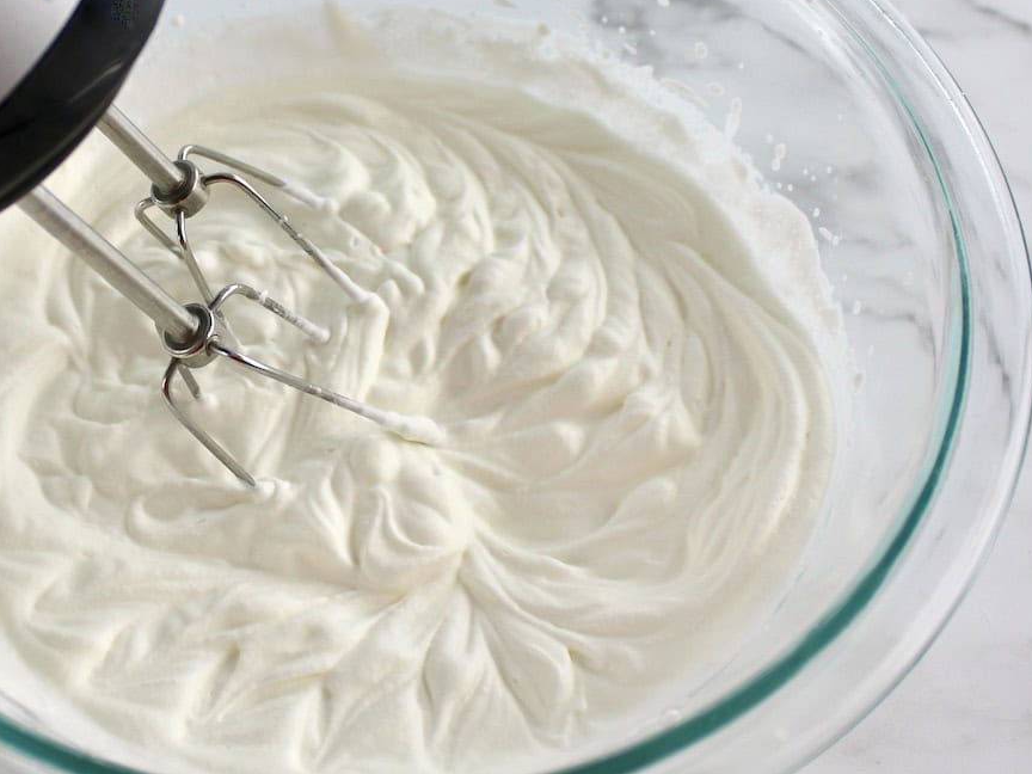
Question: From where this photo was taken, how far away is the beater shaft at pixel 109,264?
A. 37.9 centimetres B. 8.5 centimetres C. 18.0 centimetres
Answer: A

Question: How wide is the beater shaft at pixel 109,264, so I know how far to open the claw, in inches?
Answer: 0.2 inches.

